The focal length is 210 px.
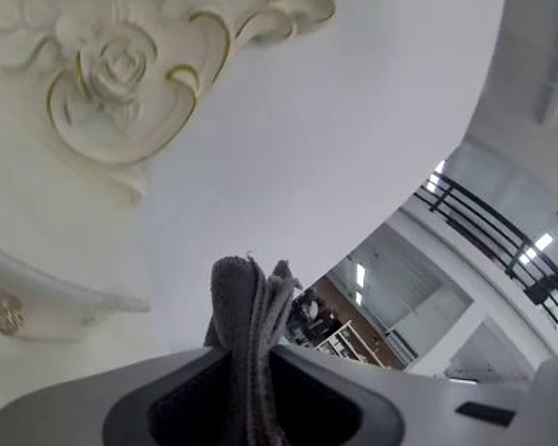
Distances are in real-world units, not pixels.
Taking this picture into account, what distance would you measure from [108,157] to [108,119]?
3.7 centimetres

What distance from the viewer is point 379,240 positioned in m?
3.561

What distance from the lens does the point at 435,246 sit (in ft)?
8.170

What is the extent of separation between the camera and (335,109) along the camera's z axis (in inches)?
13.58

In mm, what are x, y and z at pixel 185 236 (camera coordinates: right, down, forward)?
(-152, 21, 330)

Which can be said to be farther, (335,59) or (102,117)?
(335,59)

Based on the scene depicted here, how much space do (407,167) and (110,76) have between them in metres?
0.767

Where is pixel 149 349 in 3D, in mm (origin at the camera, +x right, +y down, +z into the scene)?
(-163, 164, 220)

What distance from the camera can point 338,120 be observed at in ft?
1.195

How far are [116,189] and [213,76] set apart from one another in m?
0.153

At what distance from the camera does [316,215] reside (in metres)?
0.513

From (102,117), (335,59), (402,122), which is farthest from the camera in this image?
(402,122)

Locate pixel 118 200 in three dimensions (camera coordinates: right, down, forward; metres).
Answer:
(-0.175, -0.027, 0.198)

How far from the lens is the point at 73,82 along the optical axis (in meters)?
0.112

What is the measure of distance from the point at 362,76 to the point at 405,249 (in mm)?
3137

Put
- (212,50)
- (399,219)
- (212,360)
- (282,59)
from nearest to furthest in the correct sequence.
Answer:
(212,360), (212,50), (282,59), (399,219)

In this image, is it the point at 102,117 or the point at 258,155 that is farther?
the point at 258,155

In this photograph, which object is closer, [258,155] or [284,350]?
[284,350]

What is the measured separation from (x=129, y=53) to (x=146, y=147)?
0.089 metres

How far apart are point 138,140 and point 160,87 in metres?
0.055

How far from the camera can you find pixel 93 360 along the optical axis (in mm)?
134

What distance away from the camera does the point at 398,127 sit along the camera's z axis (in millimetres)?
487

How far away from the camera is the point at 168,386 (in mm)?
55
